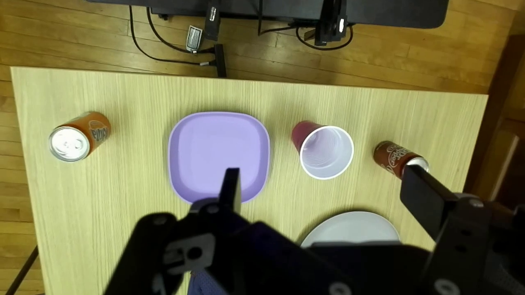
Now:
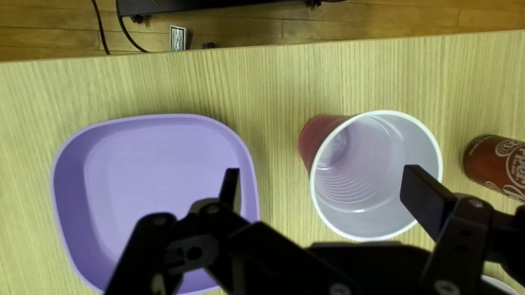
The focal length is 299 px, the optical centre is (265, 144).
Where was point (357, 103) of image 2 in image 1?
[324, 116]
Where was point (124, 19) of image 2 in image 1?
[152, 14]
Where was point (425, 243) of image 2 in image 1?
[350, 195]
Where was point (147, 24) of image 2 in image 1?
[170, 21]
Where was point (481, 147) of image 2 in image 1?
[381, 147]
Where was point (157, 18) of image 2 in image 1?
[178, 17]
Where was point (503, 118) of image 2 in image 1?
[396, 133]
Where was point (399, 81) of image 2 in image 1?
[346, 108]
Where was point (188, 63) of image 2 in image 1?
[242, 87]
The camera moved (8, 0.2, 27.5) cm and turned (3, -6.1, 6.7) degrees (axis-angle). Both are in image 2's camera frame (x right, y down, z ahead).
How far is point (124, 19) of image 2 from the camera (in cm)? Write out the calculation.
Match in image 1: (152, 14)
Lens distortion: small
With the camera's turn undone = (152, 14) rotated by (-3, 6.1, -6.7) degrees = (176, 48)
Parallax in x = 176 - 124 = 52 px
Pixels from centre = 176 - 265 = -89 px
Depth = (focal length * move right - pixels from centre * move ahead) / parallax = (299 * 8 - (-89) * 27.5) / 52 = (2392 - (-2447.5)) / 52 = 4839.5 / 52 = 93.1 cm
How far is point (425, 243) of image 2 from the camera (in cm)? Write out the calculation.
Match in image 1: (350, 195)
Lens distortion: small
With the camera's turn undone = (350, 195) rotated by (-3, 6.1, -6.7) degrees = (393, 201)
Parallax in y = 201 - 243 = -42 px
Pixels from centre = 201 - 144 = 57 px
Depth = (focal length * move down - pixels from centre * move ahead) / parallax = (299 * 0.2 - 57 * 27.5) / (-42) = (59.8 - 1567.5) / (-42) = -1507.7 / (-42) = 35.9 cm
